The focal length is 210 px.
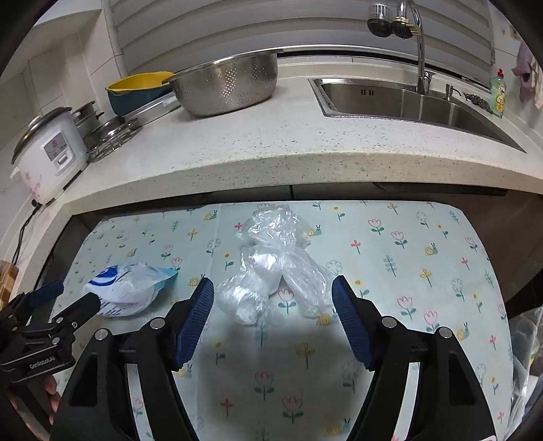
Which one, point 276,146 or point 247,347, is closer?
point 247,347

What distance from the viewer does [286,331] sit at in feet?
0.525

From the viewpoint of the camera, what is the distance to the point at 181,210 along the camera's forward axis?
29.4 cm

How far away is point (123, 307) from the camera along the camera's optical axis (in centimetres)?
16.2

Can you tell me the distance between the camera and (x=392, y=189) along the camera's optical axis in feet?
0.760

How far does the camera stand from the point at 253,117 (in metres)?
0.320

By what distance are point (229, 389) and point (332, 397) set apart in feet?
0.266

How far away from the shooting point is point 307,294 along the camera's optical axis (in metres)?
0.159

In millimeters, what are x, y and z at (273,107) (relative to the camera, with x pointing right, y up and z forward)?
(2, 226, 347)

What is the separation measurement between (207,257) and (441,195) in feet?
1.044

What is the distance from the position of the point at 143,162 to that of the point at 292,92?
0.355 metres

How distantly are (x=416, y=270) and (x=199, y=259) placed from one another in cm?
23.4

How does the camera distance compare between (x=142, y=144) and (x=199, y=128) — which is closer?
(x=199, y=128)

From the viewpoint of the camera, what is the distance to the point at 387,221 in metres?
0.217

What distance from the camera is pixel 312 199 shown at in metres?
0.268

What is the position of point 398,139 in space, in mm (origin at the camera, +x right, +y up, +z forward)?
(159, 111, 213)

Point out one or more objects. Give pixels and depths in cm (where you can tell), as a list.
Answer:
- sink [417,102]: 48.1 cm
- crumpled clear plastic bag [272,268]

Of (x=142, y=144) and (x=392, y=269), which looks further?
(x=142, y=144)
